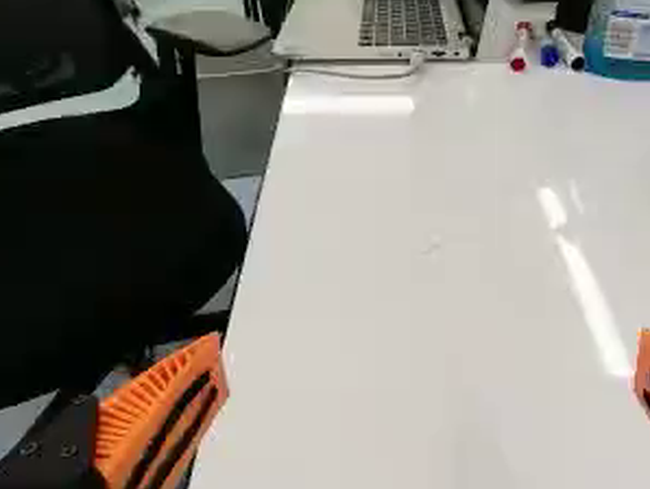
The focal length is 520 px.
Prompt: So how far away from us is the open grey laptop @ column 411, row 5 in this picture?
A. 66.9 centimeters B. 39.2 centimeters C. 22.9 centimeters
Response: A

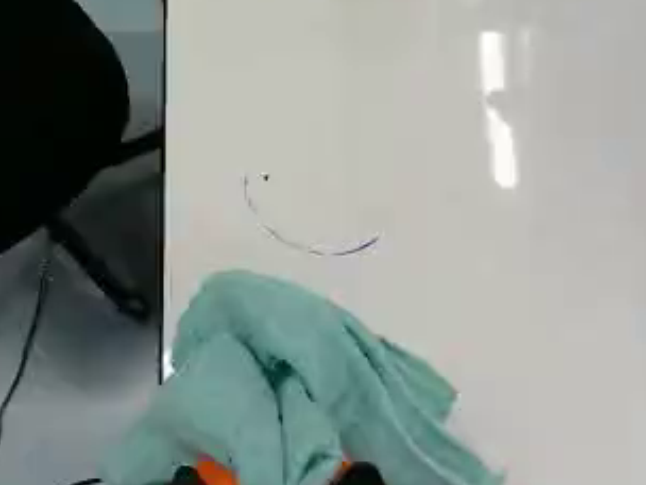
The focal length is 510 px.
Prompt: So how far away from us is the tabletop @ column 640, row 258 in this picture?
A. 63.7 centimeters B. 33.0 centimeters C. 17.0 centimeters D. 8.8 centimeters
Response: B

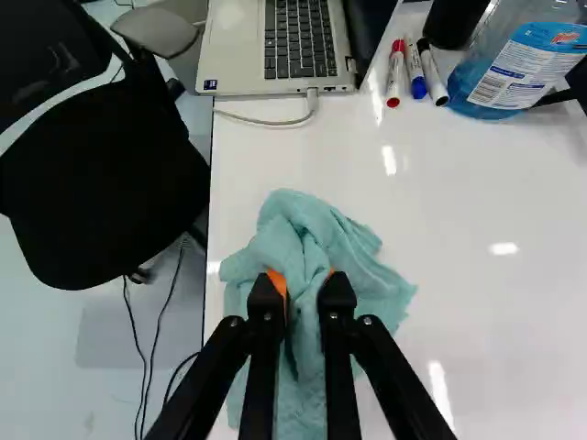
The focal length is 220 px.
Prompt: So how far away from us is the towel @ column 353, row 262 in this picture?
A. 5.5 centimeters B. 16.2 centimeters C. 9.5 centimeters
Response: B

